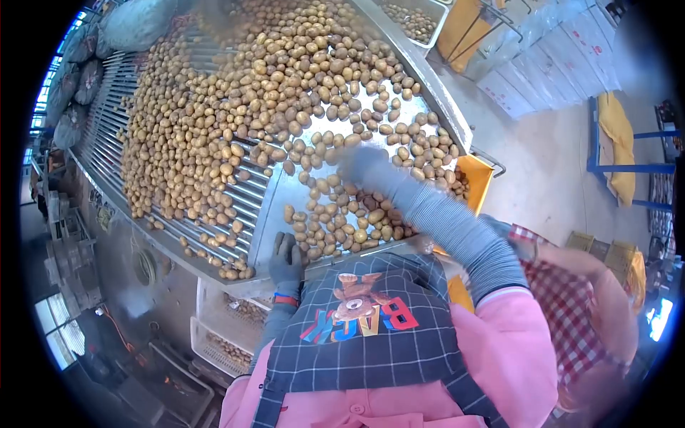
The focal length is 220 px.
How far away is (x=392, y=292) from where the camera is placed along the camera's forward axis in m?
0.277

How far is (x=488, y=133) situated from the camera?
4.414ft

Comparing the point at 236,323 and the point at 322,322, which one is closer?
the point at 322,322

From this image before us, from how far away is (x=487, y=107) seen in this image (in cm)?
132.0

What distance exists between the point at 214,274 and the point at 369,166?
1.907 ft

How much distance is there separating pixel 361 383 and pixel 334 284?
0.191 m

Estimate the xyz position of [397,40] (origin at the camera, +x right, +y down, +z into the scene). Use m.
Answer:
(0.113, -0.447, 0.460)

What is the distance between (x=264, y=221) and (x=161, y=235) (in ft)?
1.479

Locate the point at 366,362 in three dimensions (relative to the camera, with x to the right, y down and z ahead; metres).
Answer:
(0.011, 0.161, 0.185)

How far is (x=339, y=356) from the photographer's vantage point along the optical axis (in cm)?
19.5

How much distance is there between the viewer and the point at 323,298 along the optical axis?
31.0cm

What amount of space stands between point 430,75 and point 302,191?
0.461m

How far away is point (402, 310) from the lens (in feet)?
0.789

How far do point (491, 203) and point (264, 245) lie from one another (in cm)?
154.4

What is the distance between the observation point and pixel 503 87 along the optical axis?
115.9 centimetres

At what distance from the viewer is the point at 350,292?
0.306m

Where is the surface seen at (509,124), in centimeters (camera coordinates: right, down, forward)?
(120.4, -64.6, 131.9)

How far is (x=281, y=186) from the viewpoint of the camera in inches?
22.01

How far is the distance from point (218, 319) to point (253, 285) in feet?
2.434
